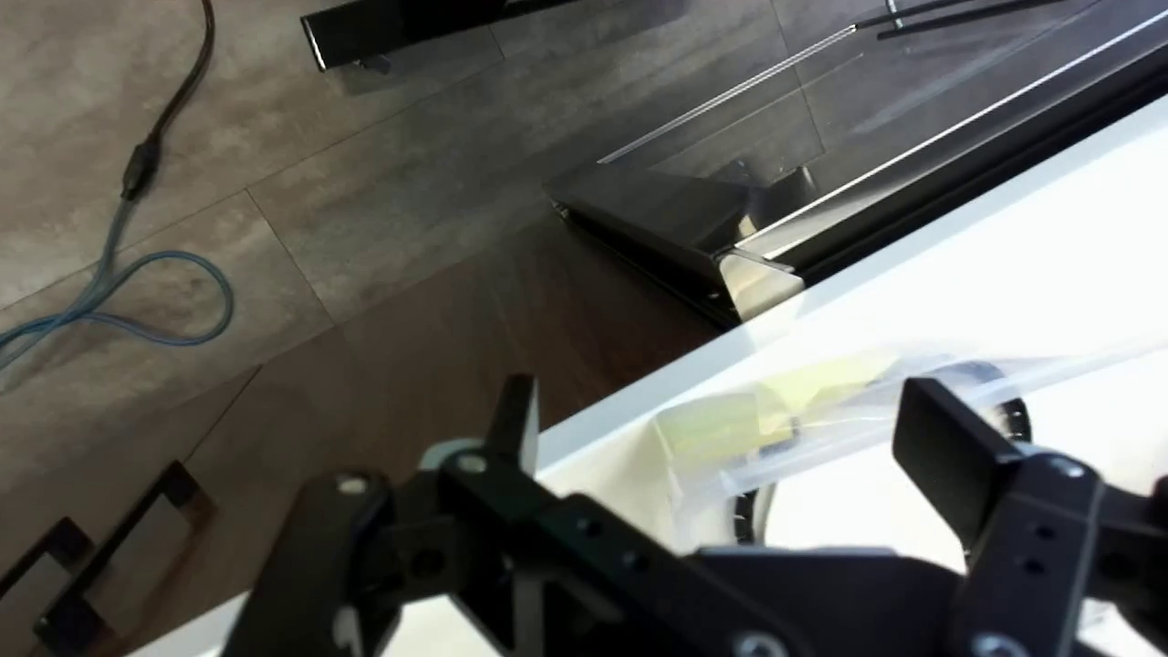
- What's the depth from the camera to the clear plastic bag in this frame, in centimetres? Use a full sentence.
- The distance from the camera to the clear plastic bag is 32.5 cm.
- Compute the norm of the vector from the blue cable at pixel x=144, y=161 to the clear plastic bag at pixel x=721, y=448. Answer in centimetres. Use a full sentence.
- The estimated distance from the clear plastic bag at pixel x=721, y=448 to the blue cable at pixel x=144, y=161 is 100.6 cm.
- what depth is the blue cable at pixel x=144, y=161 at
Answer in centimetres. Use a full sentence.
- As far as I can tell, the blue cable at pixel x=144, y=161 is 97.3 cm from the camera.
